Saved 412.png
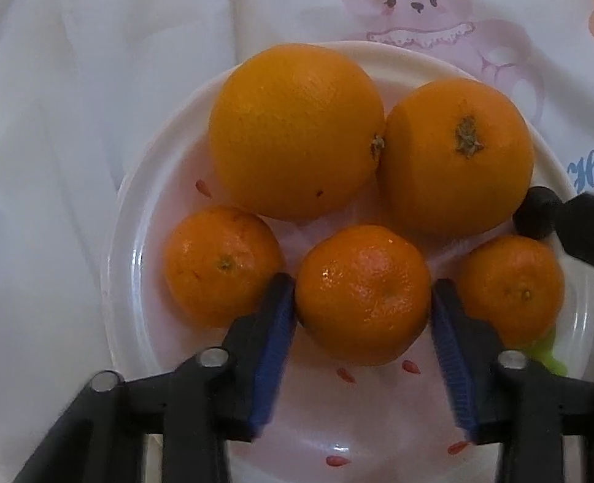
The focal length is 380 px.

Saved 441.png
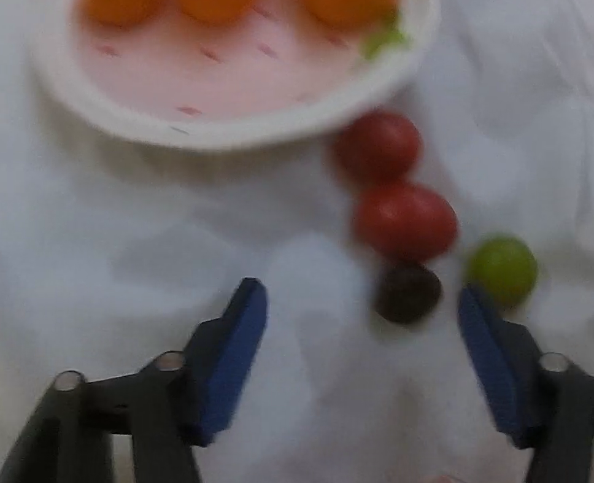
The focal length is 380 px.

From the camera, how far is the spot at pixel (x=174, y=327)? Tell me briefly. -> Estimated at 13.5 cm.
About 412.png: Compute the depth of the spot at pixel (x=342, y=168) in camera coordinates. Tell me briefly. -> Around 11.5 cm.
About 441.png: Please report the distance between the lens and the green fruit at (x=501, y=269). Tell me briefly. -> That's 13.2 cm.
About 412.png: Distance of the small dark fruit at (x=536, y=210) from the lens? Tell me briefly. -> About 12.7 cm from the camera.
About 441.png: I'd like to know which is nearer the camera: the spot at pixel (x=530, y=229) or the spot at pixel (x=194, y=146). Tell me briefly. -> The spot at pixel (x=194, y=146).
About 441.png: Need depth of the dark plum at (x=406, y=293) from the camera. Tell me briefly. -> The depth is 13.7 cm.
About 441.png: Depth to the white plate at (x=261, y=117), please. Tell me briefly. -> 13.2 cm.
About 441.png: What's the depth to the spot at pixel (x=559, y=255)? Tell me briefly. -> 14.2 cm or so.
